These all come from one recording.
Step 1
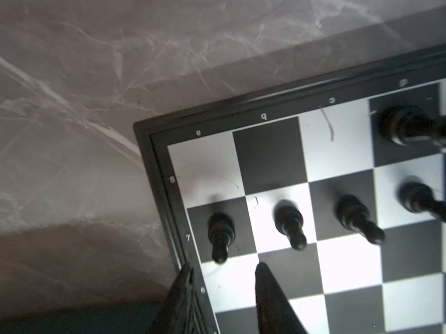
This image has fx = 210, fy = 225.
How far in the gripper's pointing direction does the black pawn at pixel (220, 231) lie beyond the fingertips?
Approximately 0.028 m.
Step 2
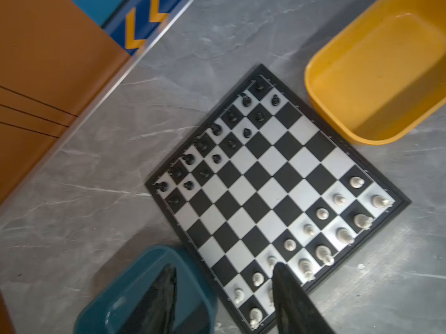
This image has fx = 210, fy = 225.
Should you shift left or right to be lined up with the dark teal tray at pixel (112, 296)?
Left.
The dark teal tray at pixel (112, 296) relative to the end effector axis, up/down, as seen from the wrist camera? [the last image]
Down 0.314 m.
